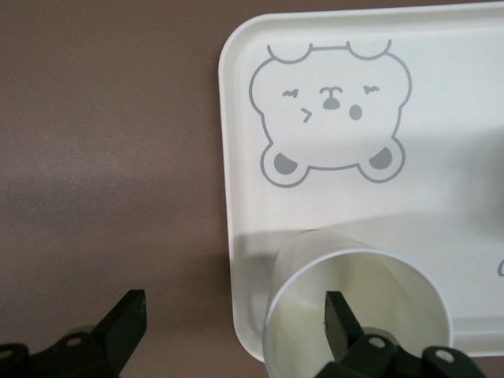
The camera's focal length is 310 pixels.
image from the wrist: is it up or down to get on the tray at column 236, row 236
Up, as the camera sees it.

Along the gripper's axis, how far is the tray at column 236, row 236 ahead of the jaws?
4.0 centimetres along the approach axis.

